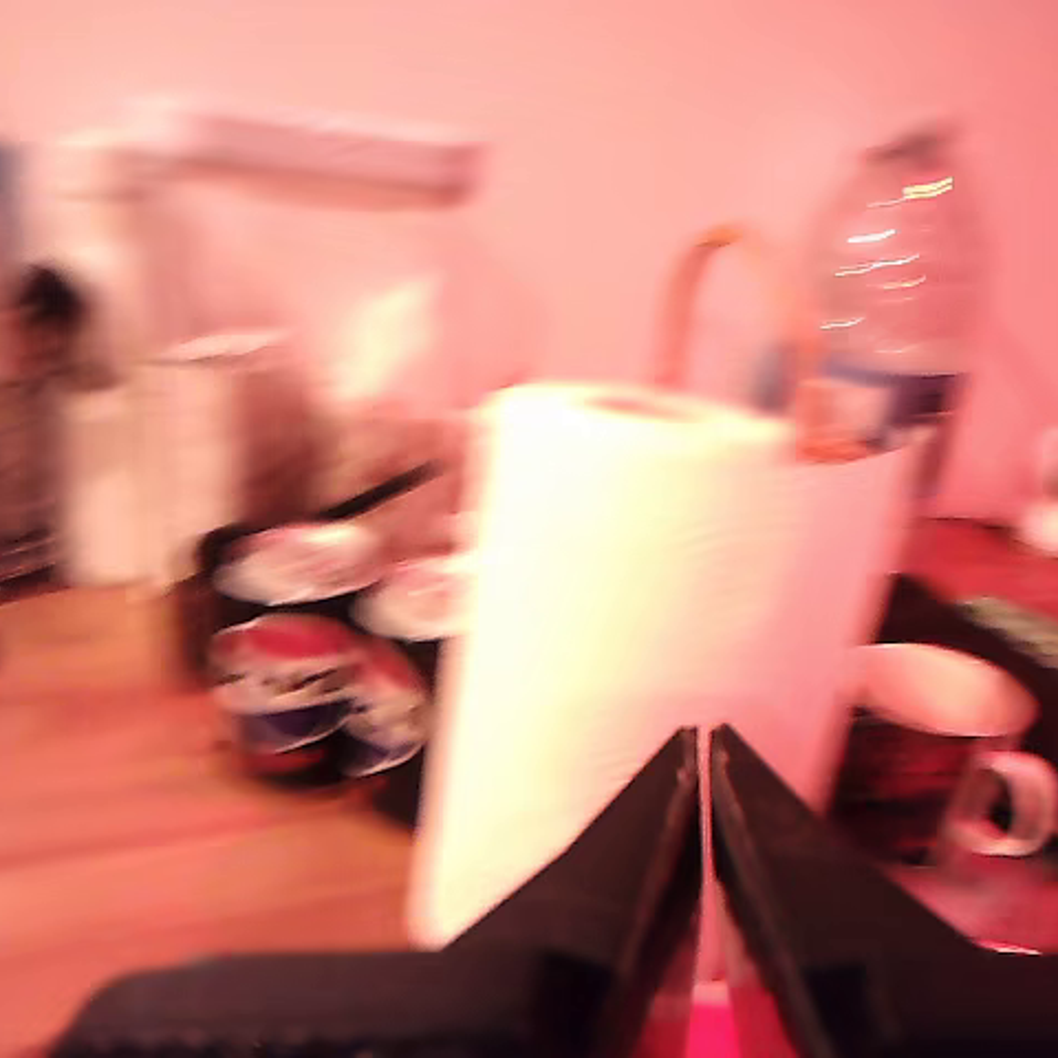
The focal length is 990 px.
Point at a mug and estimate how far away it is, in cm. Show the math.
Location: (942, 717)
Endpoints: (947, 649), (947, 840)
Size in pixels = 840 − 649 = 191 px
Actual size ≈ 9.4 cm
Distance from the camera = focal length × actual size ÷ size in pixels = 990 × 9.4 ÷ 191 = 48.7 cm
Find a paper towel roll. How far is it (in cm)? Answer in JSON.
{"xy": [633, 505], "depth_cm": 30.1}
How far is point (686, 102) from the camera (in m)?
0.717
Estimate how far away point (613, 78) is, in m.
0.692
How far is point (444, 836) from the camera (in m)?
0.361
